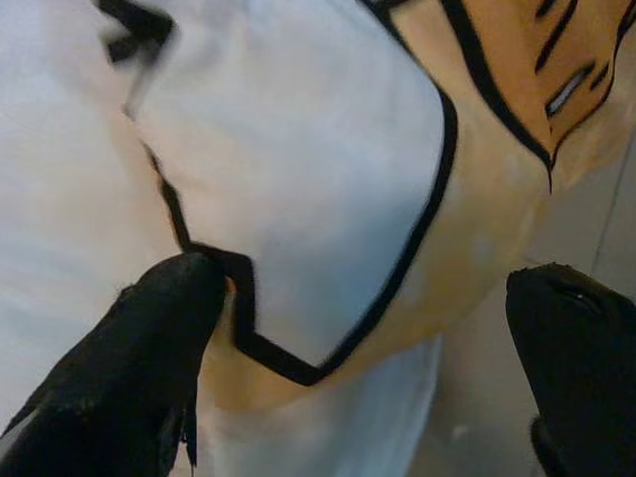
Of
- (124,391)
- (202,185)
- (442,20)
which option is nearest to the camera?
(124,391)

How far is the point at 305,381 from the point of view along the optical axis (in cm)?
12.7

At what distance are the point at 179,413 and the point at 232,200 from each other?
0.160ft

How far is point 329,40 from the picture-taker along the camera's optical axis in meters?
0.116

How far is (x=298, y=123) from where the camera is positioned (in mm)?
110

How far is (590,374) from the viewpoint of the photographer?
70 mm

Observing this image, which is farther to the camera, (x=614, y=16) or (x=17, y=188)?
(x=614, y=16)

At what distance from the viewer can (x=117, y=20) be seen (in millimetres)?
110

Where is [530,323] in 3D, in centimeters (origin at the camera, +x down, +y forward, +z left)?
(1.7, 8.9, -4.2)

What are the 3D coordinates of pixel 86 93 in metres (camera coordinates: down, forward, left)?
(-0.036, 0.116, 0.058)

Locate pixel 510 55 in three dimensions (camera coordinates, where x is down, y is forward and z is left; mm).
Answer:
(-60, 150, -63)

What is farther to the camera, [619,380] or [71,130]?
[71,130]

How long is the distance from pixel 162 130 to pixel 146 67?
0.016 metres

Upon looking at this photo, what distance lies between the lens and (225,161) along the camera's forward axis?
106 mm

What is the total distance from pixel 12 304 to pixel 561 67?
0.693 feet

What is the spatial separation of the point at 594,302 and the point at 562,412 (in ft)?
0.064

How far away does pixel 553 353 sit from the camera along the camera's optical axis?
0.262 feet

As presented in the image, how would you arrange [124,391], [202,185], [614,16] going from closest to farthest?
1. [124,391]
2. [202,185]
3. [614,16]

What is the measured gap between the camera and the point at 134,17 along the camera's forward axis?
10.9 centimetres

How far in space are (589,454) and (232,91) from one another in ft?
0.326

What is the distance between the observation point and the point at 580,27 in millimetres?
182

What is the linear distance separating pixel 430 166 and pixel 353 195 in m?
0.026
